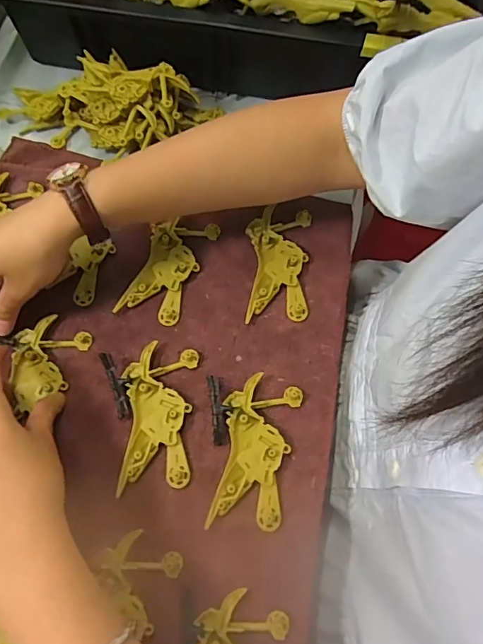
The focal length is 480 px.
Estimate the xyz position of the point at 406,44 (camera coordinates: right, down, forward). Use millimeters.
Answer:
(99, -166, 274)

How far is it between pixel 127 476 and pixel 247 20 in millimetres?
363

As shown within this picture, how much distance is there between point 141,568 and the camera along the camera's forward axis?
320 mm

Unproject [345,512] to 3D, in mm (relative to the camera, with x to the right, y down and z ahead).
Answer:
(79, 144, 377)

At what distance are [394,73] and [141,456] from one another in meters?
0.30

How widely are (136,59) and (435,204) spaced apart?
1.050 feet

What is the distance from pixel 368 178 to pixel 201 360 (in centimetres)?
18.0

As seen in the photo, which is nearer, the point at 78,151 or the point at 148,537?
the point at 148,537

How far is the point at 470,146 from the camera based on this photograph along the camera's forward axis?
23.2cm

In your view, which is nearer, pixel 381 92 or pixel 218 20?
pixel 381 92

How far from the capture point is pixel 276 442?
1.131 ft

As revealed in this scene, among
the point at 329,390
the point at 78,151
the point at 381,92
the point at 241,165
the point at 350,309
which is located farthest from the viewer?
the point at 350,309

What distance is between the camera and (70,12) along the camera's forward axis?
383 mm

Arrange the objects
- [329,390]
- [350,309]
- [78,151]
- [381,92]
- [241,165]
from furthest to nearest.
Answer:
[350,309] > [78,151] > [329,390] > [241,165] > [381,92]

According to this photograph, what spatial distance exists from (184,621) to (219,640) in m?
0.02

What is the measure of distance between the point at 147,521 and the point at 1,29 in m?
0.48

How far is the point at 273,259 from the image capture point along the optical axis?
39.1cm

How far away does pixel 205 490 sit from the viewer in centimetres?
33.9

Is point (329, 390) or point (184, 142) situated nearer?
point (184, 142)

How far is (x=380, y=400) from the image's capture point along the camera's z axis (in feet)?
1.05

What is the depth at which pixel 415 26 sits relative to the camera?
0.36 metres

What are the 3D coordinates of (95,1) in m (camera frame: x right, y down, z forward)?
(-0.124, -0.270, 0.377)

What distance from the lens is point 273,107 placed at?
311 mm
